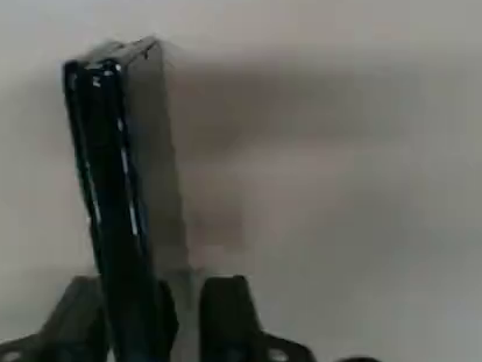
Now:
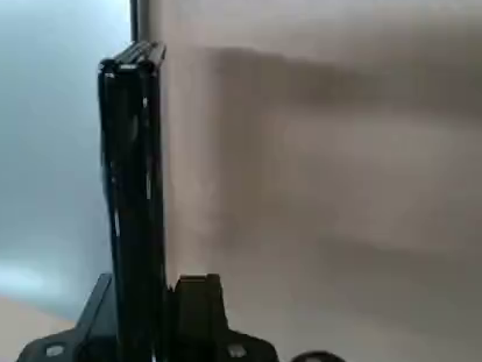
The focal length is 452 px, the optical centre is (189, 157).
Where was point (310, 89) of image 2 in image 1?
out of view
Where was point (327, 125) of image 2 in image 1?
out of view
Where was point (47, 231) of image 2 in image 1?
out of view
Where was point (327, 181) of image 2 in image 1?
out of view
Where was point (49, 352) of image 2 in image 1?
on the gripper
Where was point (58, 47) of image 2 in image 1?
out of view
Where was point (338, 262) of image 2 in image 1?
out of view
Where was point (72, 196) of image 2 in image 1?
out of view
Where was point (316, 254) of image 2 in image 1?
out of view
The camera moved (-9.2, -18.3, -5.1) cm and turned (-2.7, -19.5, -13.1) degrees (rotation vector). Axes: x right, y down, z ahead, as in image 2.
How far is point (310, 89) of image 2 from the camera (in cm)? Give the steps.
In image 1: out of view, so can't triangulate
Depth by eye ≈ 17.4 cm
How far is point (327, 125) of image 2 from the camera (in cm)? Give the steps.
In image 1: out of view, so can't triangulate
Depth by eye ≈ 17.5 cm
